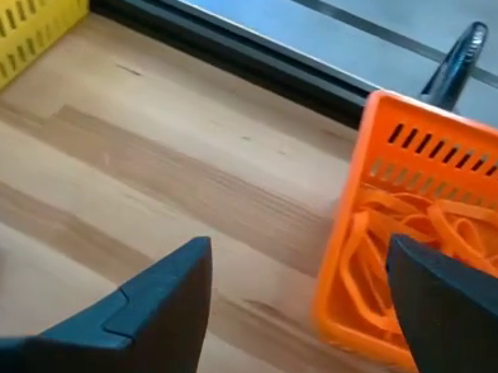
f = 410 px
[INFO] left or right from the fingertips to the orange basket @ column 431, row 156: right
[INFO] forward fingertip travel left to the orange basket (m): 0.101
